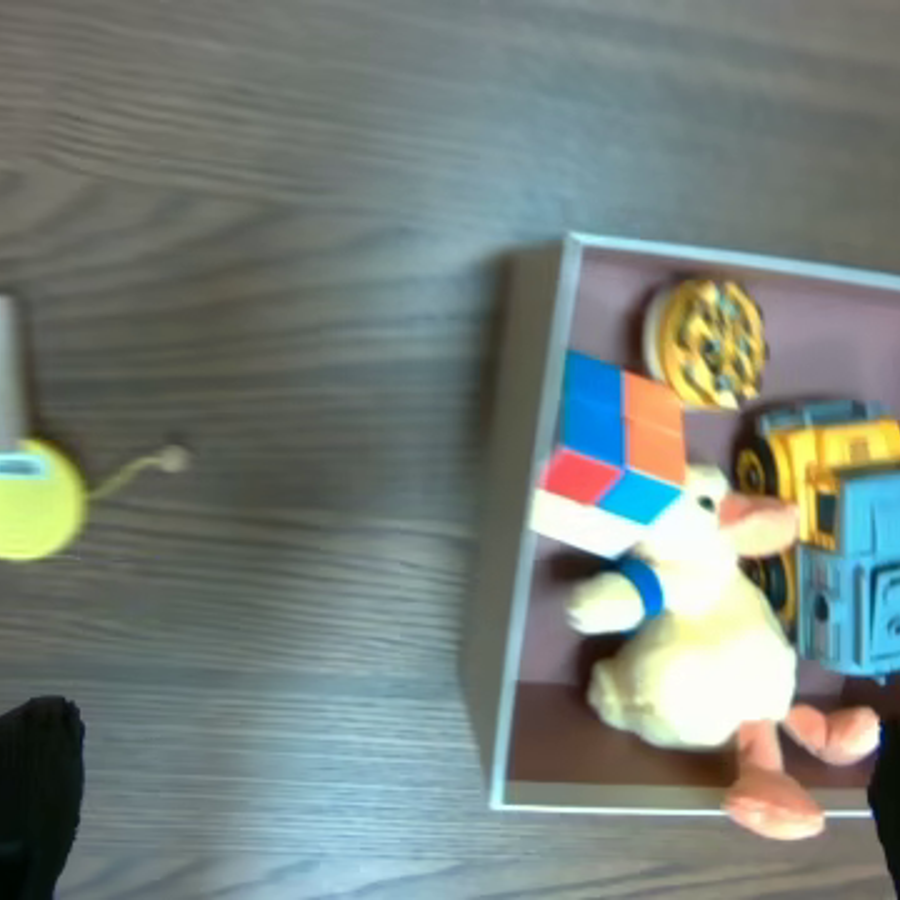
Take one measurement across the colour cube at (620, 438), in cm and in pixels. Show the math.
True size ≈ 6.7 cm
Edges: (594, 551), (635, 376)
Apparent size = √((635 − 594)² + (551 − 376)²) = 180 px
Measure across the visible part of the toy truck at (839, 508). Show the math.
True size ≈ 10.8 cm
Edges: (826, 404), (860, 676)
Apparent size = √((860 − 826)² + (676 − 404)²) = 274 px
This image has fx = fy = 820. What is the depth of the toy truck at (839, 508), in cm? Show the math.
Distance from the camera = focal length × true size ÷ apparent size = 820 × 10.8 ÷ 274 = 32.3 cm
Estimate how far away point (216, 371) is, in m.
0.318
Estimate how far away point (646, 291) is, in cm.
33.7
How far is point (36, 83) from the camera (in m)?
0.289
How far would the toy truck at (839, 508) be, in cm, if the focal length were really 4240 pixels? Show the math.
Distance from the camera = focal length × true size ÷ apparent size = 4240 × 10.8 ÷ 274 = 167.1 cm
